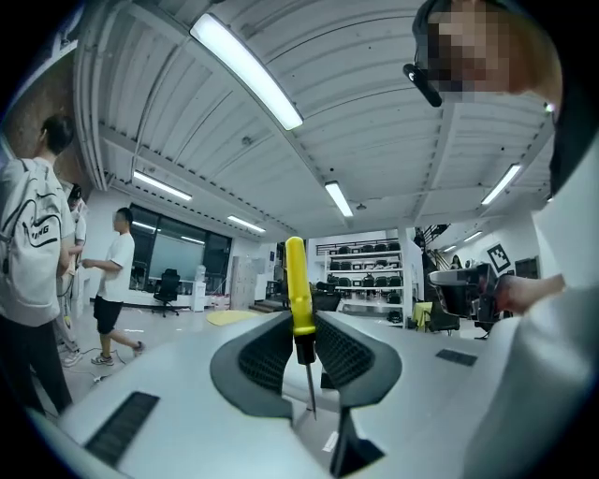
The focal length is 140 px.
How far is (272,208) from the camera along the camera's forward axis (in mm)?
3589

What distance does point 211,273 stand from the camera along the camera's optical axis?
4.344m

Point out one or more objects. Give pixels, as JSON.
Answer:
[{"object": "screwdriver", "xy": [296, 302]}]

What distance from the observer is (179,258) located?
3.492 m

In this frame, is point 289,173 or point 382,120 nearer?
point 382,120

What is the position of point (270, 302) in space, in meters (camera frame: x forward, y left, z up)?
(5.154, 1.178, -2.356)

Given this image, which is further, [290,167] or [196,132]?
[290,167]

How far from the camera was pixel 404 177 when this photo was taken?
6.776 ft

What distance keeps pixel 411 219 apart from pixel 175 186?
6.093m

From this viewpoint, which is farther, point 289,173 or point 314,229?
point 314,229

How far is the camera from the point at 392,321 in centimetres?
273.1

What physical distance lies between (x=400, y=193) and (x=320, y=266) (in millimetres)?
5768

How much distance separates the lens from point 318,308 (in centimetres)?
207.9

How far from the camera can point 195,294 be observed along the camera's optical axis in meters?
3.272

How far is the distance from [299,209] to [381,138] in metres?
2.440

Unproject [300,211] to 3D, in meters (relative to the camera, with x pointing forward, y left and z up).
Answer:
(3.734, 0.013, 0.808)

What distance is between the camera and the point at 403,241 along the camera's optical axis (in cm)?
328.3

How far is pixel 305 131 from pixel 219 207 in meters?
3.127
